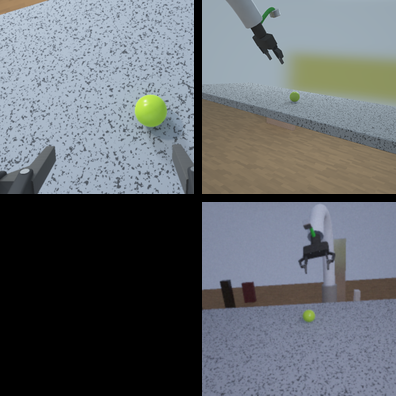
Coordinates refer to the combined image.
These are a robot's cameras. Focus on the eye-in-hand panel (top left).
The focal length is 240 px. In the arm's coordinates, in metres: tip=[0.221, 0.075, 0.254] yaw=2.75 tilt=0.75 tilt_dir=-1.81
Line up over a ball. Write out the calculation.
Ball: at (150, 110)
Going straight down, the gripper lands at: (140, 183)
Error right in the image ≈ 0.021 m
Error up in the image ≈ 0.078 m
Image right, in the arm's axes = (cos(yaw), sin(yaw)) = (cos(2.75), sin(2.75)) = (-0.924, 0.382)
Image up, in the arm's axes = (-sin(yaw), cos(yaw)) = (-0.382, -0.924)
Move = error right × image right + error up × image up = 0.021 × (-0.924, 0.382) + 0.078 × (-0.382, -0.924) = (-0.049, -0.064) m
Goal = tip + move = (0.221, 0.075) + (-0.049, -0.064) = (0.172, 0.011) m
Length of the move = √((-0.049)² + (-0.064)²) = 0.081 m
Lined up to begin with (within 0.02 m)? 0.081 ≥ 0.02, so no
